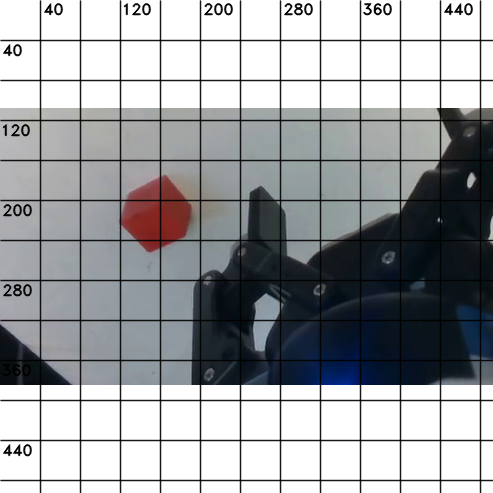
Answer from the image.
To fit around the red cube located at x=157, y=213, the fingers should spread 2.7 in.
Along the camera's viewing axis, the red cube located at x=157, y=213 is 21.1 in out.
